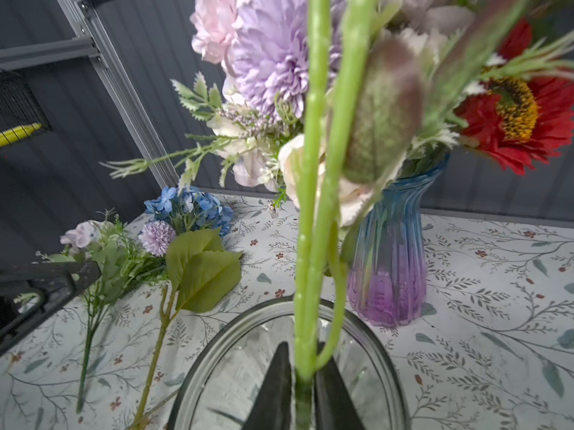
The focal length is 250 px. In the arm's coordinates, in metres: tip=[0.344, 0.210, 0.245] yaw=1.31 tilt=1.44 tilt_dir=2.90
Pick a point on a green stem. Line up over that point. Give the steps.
Green stem: at (308, 229)
Going straight down, the gripper lands at: (300, 356)
Offset right in the image: about 0.011 m
Offset up in the image: about 0.010 m
Image right, in the arm's axes = (cos(yaw), sin(yaw)) = (cos(1.31), sin(1.31)) = (0.258, 0.966)
Image up, in the arm's axes = (-sin(yaw), cos(yaw)) = (-0.966, 0.258)
Move = offset right * image right + offset up * image up = 0.011 * (0.258, 0.966) + 0.010 * (-0.966, 0.258) = (-0.007, 0.013) m
Target = tip + move = (0.344, 0.210) + (-0.007, 0.013) = (0.337, 0.223) m
Length of the move = sqrt((-0.007)^2 + 0.013^2) = 0.015 m
Already lined up (within 0.02 m)? 0.015 < 0.02, so yes
